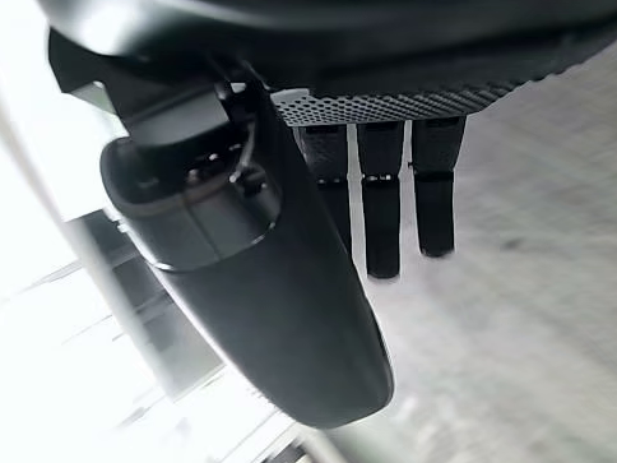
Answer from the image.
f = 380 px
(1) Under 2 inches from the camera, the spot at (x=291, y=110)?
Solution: No.
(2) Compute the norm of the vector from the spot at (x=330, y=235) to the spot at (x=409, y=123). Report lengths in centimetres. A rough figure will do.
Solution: Straight line: 9 centimetres.
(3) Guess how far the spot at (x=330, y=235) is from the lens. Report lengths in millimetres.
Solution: The camera is 79 millimetres from the spot at (x=330, y=235).
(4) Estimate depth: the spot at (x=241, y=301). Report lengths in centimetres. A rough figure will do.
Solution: The spot at (x=241, y=301) sits about 7 centimetres away.
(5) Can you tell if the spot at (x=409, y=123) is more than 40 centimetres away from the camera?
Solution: No.
